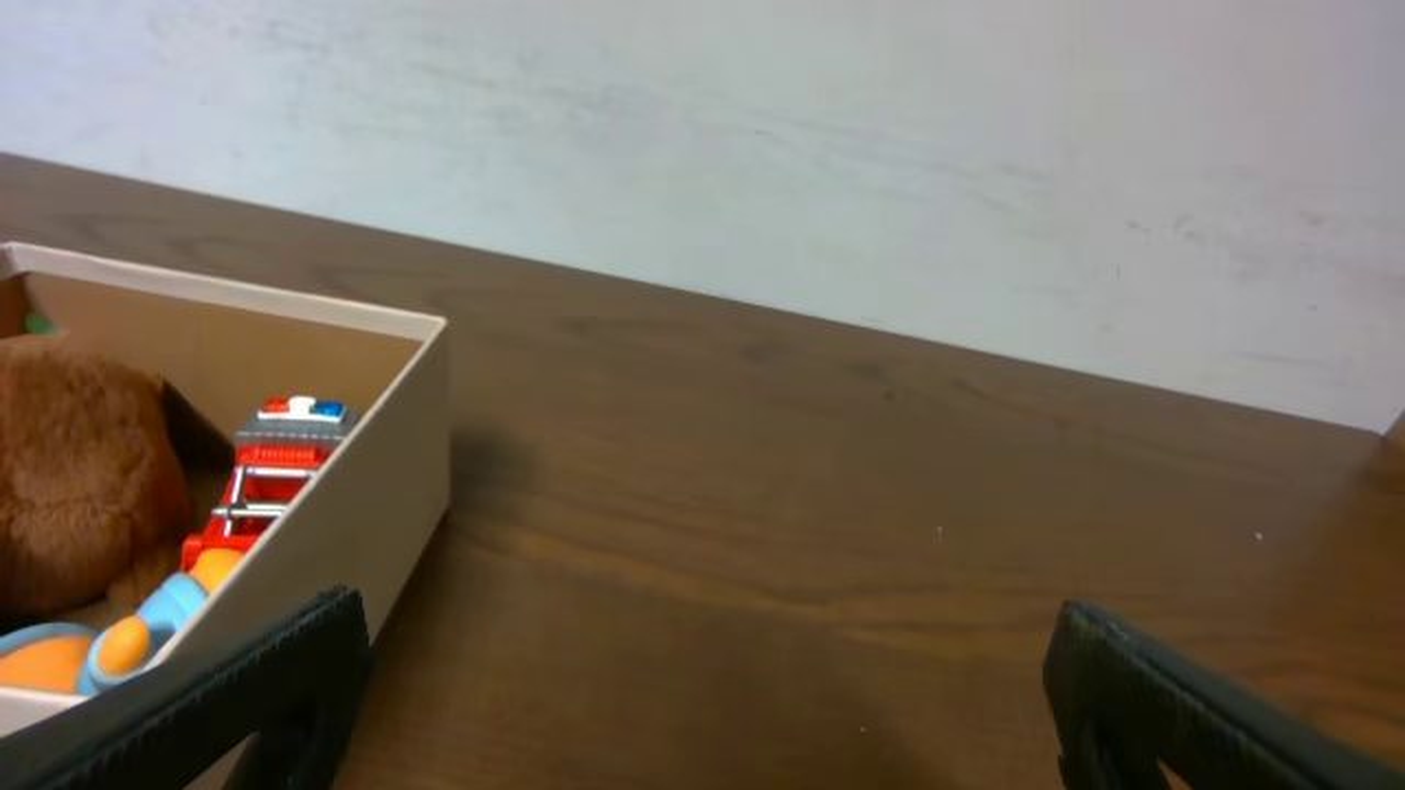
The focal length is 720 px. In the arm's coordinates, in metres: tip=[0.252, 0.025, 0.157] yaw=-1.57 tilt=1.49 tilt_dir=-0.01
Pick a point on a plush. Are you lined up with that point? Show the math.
Plush: at (77, 483)
Going straight down, the gripper lands: below the picture
Error right in the picture ≈ -0.201 m
Error up in the picture ≈ 0.126 m
Picture right, in the arm's axes = (cos(yaw), sin(yaw)) = (cos(-1.57), sin(-1.57)) = (0.001, -1.000)
Picture up, in the arm's axes = (-sin(yaw), cos(yaw)) = (1.000, 0.001)
Move = error right × picture right + error up × picture up = -0.201 × (0.001, -1.000) + 0.126 × (1.000, 0.001) = (0.126, 0.201) m
New position = tip + move = (0.252, 0.025) + (0.126, 0.201) = (0.378, 0.226) m
Length of the move = √(0.126² + 0.201²) = 0.237 m
Lined up (within 0.02 m)? 0.237 ≥ 0.02, so no
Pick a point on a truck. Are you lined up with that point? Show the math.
Truck: at (275, 464)
Going straight down, the gripper lands: below the picture
Error right in the picture ≈ -0.142 m
Error up in the picture ≈ 0.141 m
Picture right, in the arm's axes = (cos(yaw), sin(yaw)) = (cos(-1.57), sin(-1.57)) = (0.001, -1.000)
Picture up, in the arm's axes = (-sin(yaw), cos(yaw)) = (1.000, 0.001)
Move = error right × picture right + error up × picture up = -0.142 × (0.001, -1.000) + 0.141 × (1.000, 0.001) = (0.141, 0.142) m
New position = tip + move = (0.252, 0.025) + (0.141, 0.142) = (0.393, 0.167) m
Length of the move = √(0.141² + 0.142²) = 0.200 m
Lined up (within 0.02 m)? 0.200 ≥ 0.02, so no
